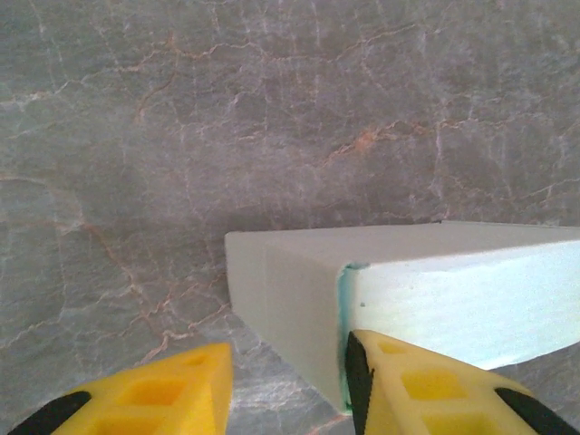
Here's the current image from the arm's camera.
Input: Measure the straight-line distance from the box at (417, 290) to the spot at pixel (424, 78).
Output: 18.0 centimetres
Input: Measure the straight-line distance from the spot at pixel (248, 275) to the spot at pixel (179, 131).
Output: 7.5 centimetres
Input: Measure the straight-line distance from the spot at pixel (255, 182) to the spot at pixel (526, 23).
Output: 25.2 centimetres
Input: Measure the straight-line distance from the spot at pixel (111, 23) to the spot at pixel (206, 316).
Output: 14.0 centimetres
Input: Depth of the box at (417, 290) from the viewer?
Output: Its depth is about 9.8 centimetres.
